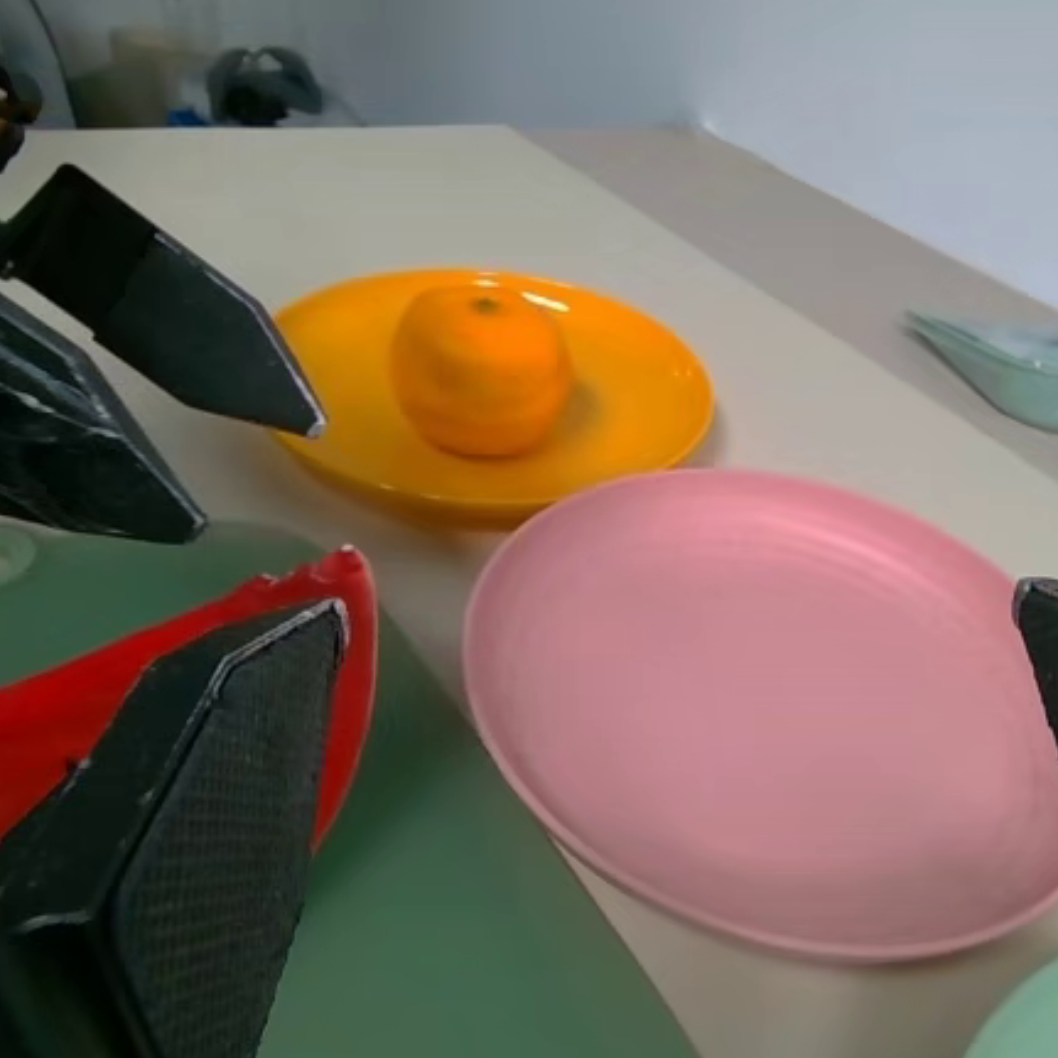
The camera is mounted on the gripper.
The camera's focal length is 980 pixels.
### narrower than 1 inch, the orange fruit? True or false?
False.

